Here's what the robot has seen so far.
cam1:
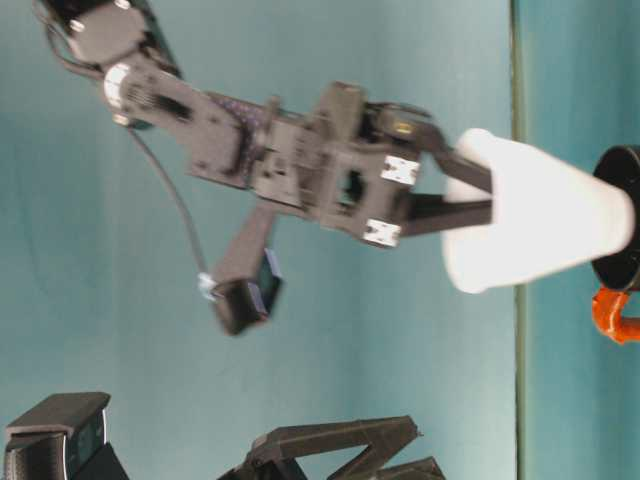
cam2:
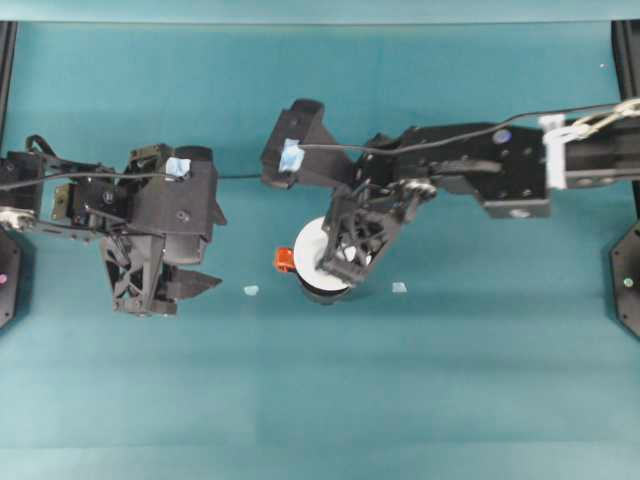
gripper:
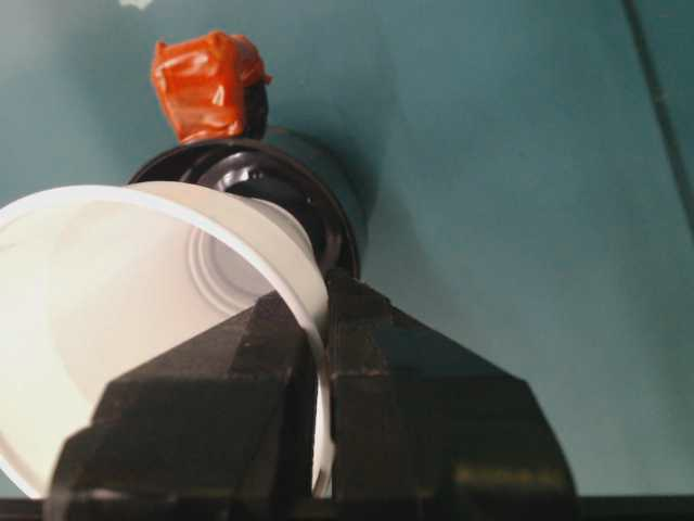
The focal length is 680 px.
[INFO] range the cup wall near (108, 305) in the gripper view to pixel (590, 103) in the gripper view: 173 millimetres
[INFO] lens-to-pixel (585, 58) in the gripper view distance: 229 millimetres
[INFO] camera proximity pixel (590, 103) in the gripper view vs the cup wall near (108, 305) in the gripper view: The cup wall near (108, 305) in the gripper view
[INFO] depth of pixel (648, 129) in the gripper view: 235 millimetres
